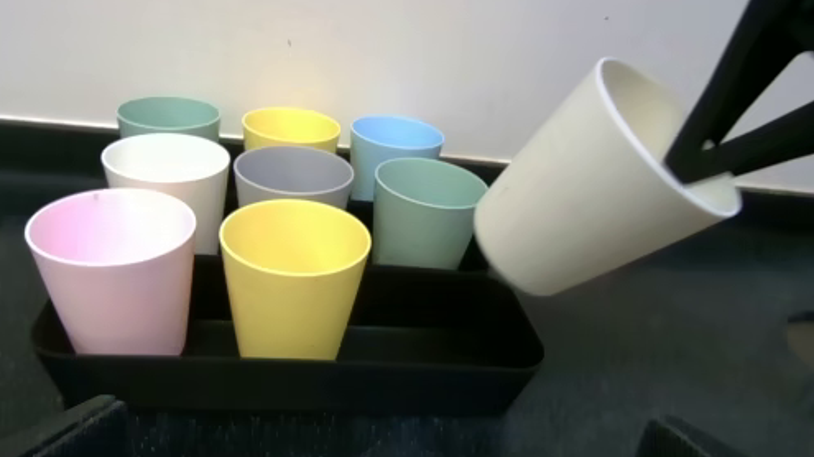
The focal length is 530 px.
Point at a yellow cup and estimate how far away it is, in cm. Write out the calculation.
Pixel: (295, 242)
Edge pixels: (292, 356), (297, 199)
Apparent span = sqrt((297 - 292)^2 + (356 - 199)^2) = 157 px
Actual span ≈ 8.9 cm
Distance from the camera = focal length * actual span / apparent span = 530 * 8.9 / 157 = 30.0 cm
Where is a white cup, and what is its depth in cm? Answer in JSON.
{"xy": [587, 206], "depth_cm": 20.3}
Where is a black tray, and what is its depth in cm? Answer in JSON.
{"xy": [441, 347], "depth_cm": 35.0}
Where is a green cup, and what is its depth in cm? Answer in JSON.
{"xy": [430, 183], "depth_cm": 39.9}
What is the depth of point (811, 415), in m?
0.338
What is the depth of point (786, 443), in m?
0.317
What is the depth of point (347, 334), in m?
0.350
